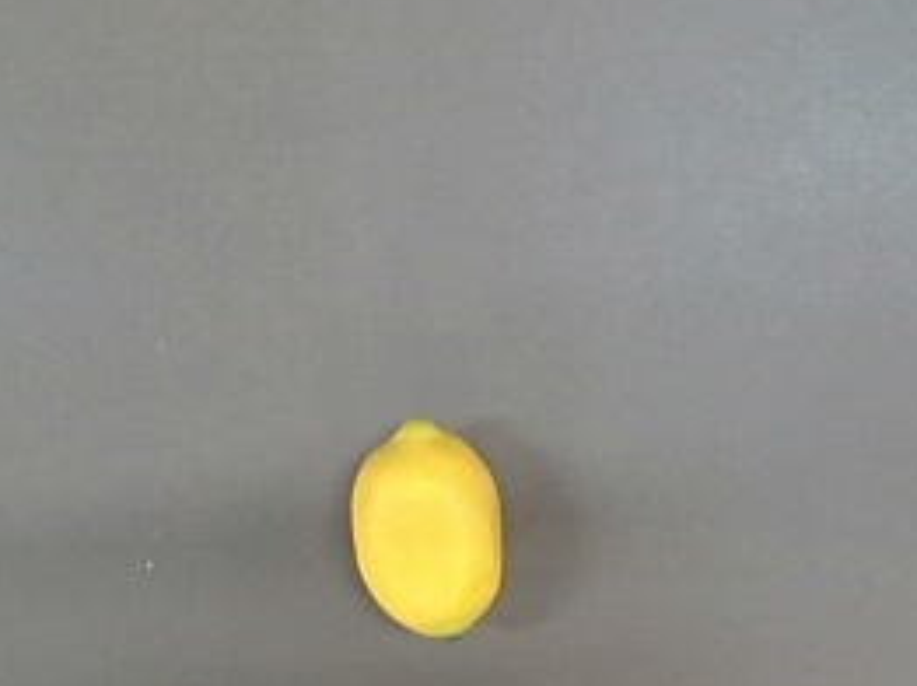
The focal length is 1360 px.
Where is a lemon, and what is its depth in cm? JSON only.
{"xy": [428, 502], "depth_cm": 54.7}
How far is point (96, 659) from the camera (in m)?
0.614
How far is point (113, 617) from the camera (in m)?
0.611
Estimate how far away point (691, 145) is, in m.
0.570
